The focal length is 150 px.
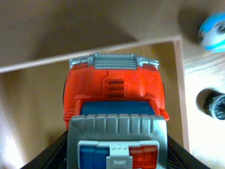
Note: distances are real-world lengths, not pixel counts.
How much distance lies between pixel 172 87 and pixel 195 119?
0.086 m

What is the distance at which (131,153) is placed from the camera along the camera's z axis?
0.067 meters

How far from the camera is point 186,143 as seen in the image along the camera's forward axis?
0.989 ft

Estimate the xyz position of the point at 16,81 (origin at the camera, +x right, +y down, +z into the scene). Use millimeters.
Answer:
(-146, -5, 233)

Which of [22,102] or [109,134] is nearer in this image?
[109,134]

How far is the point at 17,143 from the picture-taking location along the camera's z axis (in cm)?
24.8

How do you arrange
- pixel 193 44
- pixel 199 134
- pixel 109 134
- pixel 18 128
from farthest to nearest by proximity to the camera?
pixel 199 134
pixel 193 44
pixel 18 128
pixel 109 134

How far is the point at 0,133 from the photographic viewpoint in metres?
0.241

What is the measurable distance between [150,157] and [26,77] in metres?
0.228

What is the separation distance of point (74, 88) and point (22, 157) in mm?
241

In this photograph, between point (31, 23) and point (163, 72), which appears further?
point (163, 72)

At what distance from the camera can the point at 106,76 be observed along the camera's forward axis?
8.5 cm

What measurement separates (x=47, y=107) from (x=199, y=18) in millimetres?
301

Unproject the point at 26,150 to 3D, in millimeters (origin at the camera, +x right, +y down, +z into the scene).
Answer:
(-141, 110, 253)

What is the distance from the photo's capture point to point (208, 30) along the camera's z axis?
230 mm

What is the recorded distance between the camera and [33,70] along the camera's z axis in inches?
9.22

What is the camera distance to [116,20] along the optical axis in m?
0.242

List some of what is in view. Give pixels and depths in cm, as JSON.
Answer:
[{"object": "orange toy truck", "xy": [114, 100], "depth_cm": 8.4}]
